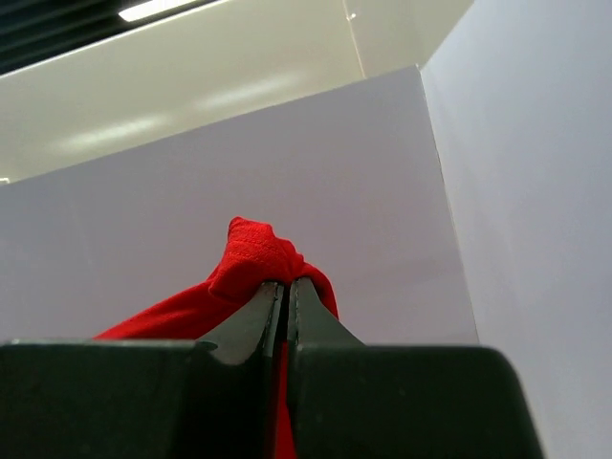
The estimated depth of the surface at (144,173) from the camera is 0.817 metres.
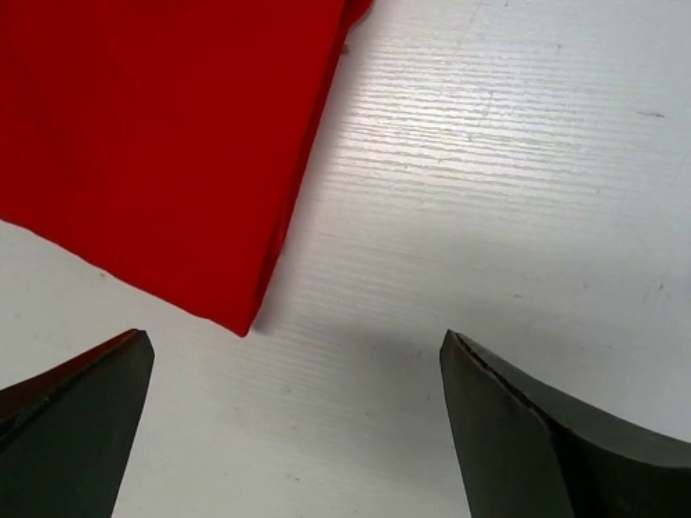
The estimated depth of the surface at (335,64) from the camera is 0.265 metres.
